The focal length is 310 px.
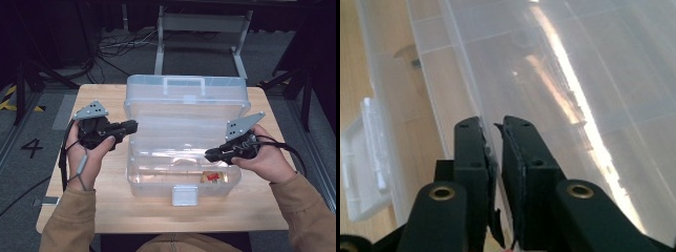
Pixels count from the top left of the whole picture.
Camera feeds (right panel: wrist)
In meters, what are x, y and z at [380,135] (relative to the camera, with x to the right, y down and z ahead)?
(-0.077, 0.006, 0.178)

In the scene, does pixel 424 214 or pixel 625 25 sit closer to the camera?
pixel 424 214

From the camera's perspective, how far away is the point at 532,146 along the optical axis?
87mm

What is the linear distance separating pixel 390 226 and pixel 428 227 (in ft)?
0.715

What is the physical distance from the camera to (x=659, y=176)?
225 mm

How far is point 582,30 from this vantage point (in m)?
0.243

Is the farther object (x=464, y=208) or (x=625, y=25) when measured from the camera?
(x=625, y=25)

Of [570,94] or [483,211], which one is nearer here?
[483,211]

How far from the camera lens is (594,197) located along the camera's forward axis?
71 millimetres

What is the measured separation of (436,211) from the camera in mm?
62

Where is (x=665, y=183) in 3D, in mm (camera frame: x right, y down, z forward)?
(105, 39, 224)

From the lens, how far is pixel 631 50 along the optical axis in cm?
24.7

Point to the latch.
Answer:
[363,163]

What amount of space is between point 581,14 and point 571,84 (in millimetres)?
59

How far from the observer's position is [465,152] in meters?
0.085

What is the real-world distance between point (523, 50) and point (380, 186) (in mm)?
136

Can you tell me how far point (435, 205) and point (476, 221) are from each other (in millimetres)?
18

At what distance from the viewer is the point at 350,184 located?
0.205 meters
